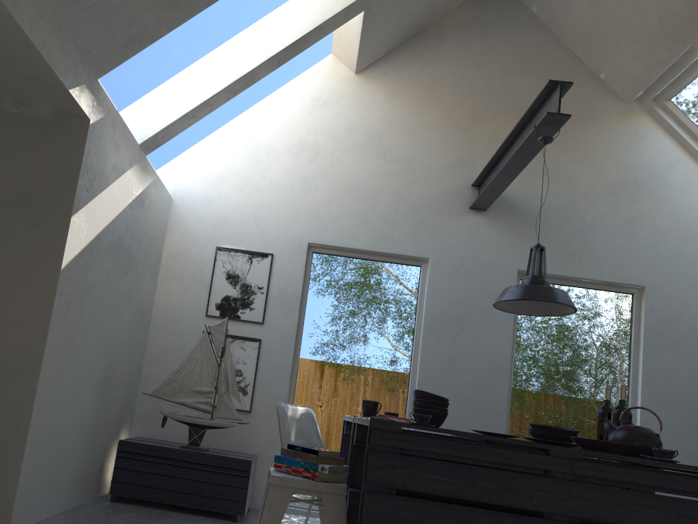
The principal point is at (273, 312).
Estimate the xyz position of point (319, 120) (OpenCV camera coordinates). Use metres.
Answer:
(0.39, -1.62, 5.02)

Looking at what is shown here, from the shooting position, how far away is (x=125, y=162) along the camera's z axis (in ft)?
12.4

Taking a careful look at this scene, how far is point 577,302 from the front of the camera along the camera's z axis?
474 cm

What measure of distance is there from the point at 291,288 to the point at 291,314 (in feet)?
0.69

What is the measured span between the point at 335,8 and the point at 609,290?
9.85 feet

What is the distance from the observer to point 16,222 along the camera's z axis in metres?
3.09

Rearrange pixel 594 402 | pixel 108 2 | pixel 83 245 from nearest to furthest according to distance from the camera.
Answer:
1. pixel 108 2
2. pixel 83 245
3. pixel 594 402

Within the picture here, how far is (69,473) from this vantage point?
11.5ft

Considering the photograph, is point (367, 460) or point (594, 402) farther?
point (594, 402)

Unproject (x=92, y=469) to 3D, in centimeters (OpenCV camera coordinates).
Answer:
(-120, 102, 388)

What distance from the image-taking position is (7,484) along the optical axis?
9.44 feet

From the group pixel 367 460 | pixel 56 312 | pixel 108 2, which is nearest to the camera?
pixel 367 460

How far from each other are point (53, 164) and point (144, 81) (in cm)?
1022

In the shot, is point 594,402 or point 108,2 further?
point 594,402

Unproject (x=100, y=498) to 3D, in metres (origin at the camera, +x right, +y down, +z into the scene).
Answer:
(-1.20, 1.26, 4.04)

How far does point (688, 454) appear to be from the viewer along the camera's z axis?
4.45 meters

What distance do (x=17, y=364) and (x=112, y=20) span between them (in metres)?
1.75

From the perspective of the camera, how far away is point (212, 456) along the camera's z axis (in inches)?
157

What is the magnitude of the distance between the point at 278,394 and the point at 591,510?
2.70 meters

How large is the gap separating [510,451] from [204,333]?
8.21 ft

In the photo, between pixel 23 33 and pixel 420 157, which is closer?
pixel 23 33

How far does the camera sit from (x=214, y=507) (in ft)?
12.9

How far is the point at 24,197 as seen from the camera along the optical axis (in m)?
3.11
